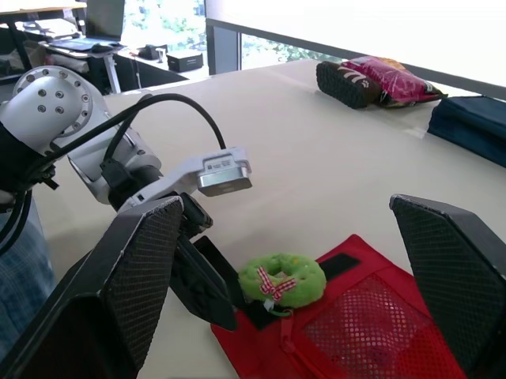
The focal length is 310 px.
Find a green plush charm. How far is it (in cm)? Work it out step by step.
Location: (285, 279)
Endpoints: (238, 274), (325, 285)
Span in the image = sqrt((325 - 238)**2 + (285 - 274)**2) = 88 px
Actual span ~ 7.5 cm
Depth = focal length * actual span / span in the image = 310 * 7.5 / 88 = 26.4 cm
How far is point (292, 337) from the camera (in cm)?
24.3
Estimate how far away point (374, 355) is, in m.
0.228
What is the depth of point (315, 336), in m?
0.243
